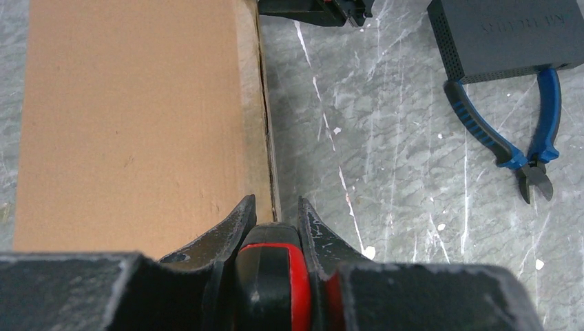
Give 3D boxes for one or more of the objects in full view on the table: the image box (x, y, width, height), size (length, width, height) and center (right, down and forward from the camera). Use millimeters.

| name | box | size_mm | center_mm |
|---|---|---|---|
| blue cutting pliers | [444, 69, 117, 134] | [135, 124, 22] | [236, -31, 310] |

